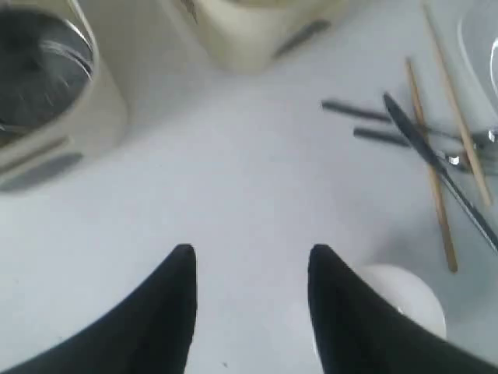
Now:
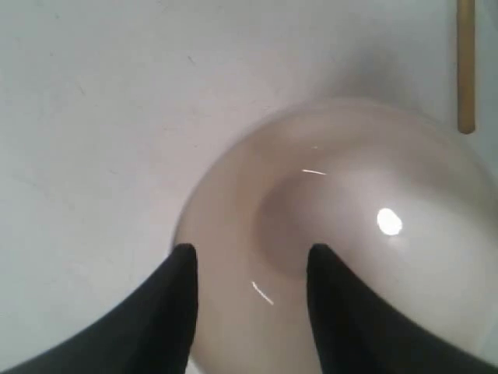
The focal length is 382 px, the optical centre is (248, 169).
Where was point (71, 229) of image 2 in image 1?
[267, 316]
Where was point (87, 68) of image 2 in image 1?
[275, 250]
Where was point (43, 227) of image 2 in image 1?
[257, 315]
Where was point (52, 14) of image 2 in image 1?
[265, 231]
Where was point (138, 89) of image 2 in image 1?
[294, 257]
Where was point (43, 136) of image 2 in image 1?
[259, 276]
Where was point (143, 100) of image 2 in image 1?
[295, 262]
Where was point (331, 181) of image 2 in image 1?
hidden
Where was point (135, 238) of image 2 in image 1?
[291, 323]
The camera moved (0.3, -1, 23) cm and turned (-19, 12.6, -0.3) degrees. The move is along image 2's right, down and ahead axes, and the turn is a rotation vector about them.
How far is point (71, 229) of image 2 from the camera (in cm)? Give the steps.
Same point in image 1: (267, 316)
Lens distortion: small
With the camera's turn undone = (267, 316) rotated by (19, -12.6, 0.3) degrees = (183, 183)
Shift in x = 183 - 71 = 112 px
Pixels from centre = 183 - 248 = -65 px
Depth = (focal length * move right - pixels from centre * move ahead) / shift = (382 * 0.3 - (-65) * 23) / 112 = (114.6 - (-1495)) / 112 = 1609.6 / 112 = 14.4 cm
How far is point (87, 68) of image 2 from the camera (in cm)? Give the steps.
Same point in image 1: (275, 250)
Lens distortion: small
With the camera's turn undone = (275, 250) rotated by (19, -12.6, 0.3) degrees = (190, 121)
Shift in x = 190 - 87 = 103 px
Pixels from centre = 190 - 248 = -58 px
Depth = (focal length * move right - pixels from centre * move ahead) / shift = (382 * 0.3 - (-58) * 23) / 103 = (114.6 - (-1334)) / 103 = 1448.6 / 103 = 14.1 cm
